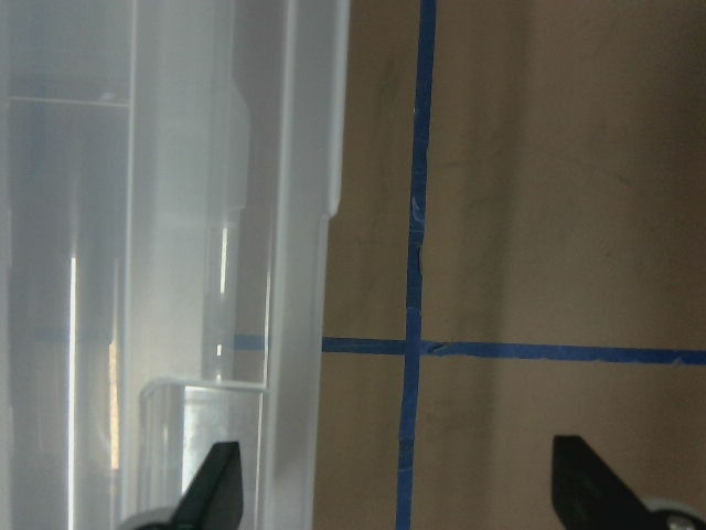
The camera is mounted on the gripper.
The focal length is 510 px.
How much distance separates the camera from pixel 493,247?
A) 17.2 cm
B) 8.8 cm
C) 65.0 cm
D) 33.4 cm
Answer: D
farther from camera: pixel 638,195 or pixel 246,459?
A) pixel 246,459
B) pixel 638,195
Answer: B
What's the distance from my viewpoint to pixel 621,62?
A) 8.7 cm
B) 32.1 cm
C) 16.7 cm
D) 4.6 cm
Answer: B
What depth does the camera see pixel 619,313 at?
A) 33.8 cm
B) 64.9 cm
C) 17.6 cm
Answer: A
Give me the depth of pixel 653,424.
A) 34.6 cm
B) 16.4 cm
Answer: A
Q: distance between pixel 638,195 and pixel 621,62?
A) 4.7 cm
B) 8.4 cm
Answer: B
